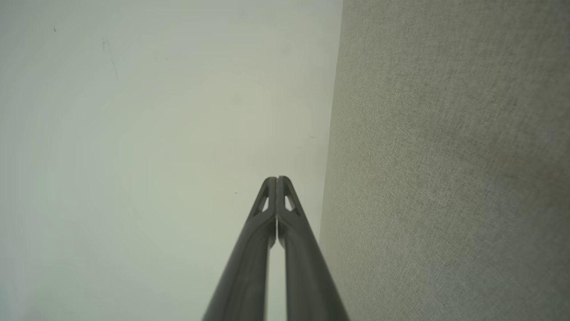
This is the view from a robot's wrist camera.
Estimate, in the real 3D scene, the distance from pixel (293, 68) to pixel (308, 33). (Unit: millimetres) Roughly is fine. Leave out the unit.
89
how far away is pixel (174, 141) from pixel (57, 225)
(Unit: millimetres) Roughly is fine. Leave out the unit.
444
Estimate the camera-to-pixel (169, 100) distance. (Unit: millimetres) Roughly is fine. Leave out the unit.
532
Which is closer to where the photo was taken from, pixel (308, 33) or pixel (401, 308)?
pixel (401, 308)
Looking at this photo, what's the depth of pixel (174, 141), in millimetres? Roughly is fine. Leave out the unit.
561
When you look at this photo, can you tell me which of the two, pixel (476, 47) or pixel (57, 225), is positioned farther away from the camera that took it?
pixel (57, 225)
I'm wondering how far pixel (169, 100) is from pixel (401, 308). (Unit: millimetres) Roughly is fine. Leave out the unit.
606
